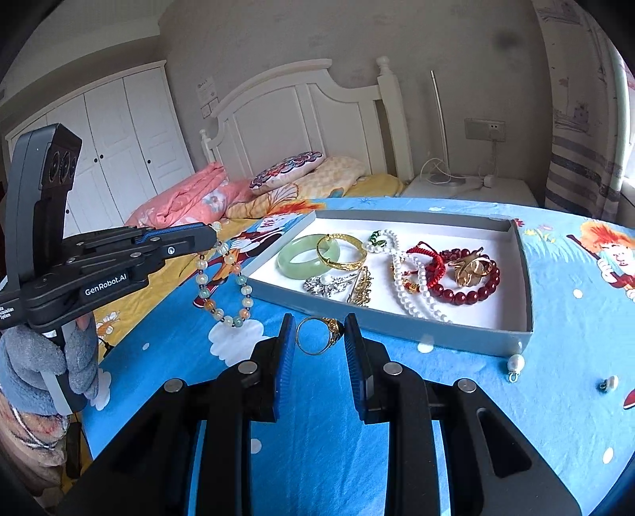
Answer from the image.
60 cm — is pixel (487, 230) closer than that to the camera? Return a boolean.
True
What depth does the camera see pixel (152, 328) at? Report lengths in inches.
11
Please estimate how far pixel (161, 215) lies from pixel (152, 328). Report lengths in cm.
81
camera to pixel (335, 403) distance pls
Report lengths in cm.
15
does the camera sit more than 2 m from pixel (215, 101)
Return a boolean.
False
